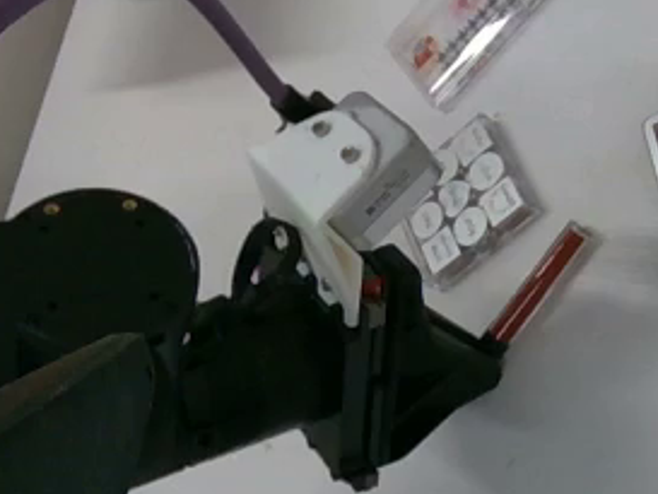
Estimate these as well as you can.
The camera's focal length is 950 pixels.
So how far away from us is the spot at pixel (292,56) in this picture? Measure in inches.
Estimated at 24.7 inches.
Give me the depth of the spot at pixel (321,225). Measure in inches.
It's 12.6 inches away.
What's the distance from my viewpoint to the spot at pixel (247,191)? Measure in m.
The depth is 0.621 metres.
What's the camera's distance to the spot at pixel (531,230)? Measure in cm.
It's about 45.3 centimetres away.
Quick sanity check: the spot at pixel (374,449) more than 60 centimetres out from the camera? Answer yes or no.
no
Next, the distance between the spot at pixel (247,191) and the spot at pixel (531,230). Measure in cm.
They're about 22.7 centimetres apart.
